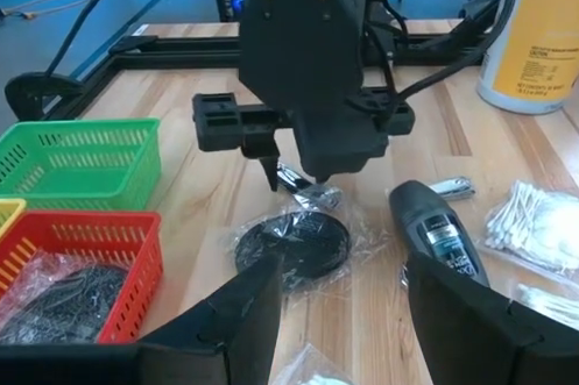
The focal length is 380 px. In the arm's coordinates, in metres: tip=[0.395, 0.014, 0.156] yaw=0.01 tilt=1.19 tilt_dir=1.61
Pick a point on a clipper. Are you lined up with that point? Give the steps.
Clipper: at (316, 197)
Where the gripper would land if lowered straight down: below the picture
Error right in the picture ≈ -0.020 m
Error up in the picture ≈ 0.206 m
Picture right, in the arm's axes = (cos(yaw), sin(yaw)) = (cos(0.01), sin(0.01)) = (1.000, 0.010)
Picture up, in the arm's axes = (-sin(yaw), cos(yaw)) = (-0.010, 1.000)
Move = error right · picture right + error up · picture up = -0.020 · (1.000, 0.010) + 0.206 · (-0.010, 1.000) = (-0.022, 0.206) m
Target = tip + move = (0.395, 0.014) + (-0.022, 0.206) = (0.373, 0.220) m
Distance to move = √((-0.022)² + 0.206²) = 0.207 m
Lined up (within 0.02 m)? 0.207 ≥ 0.02, so no
